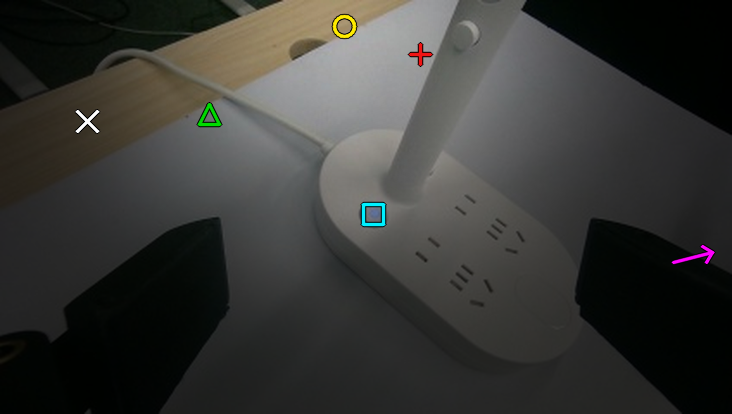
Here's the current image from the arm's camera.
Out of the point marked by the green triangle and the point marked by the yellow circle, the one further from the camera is the point marked by the yellow circle.
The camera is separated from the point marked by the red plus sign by thirty-six centimetres.
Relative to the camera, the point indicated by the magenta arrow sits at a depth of thirty centimetres.
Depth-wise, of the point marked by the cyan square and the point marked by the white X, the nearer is the point marked by the cyan square.
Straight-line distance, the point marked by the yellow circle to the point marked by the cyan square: twenty-seven centimetres.
